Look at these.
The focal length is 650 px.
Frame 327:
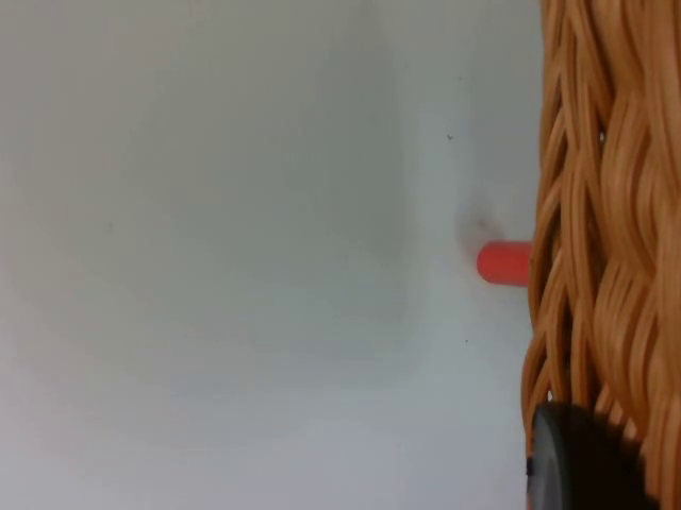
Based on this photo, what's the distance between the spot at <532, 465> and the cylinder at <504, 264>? approx. 30.6cm
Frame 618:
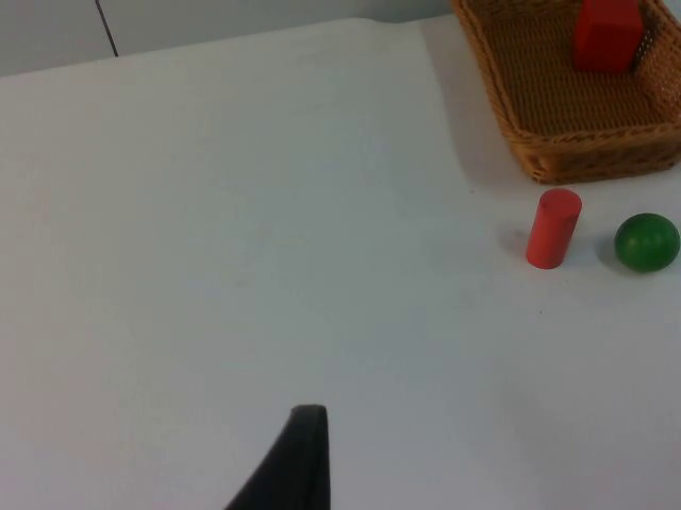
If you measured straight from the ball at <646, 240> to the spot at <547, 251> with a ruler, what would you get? approx. 7.0cm
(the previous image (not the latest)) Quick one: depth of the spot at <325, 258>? approx. 39.9cm
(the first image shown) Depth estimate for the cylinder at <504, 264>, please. approx. 40.0cm
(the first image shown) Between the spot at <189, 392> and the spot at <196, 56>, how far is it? approx. 19.2cm
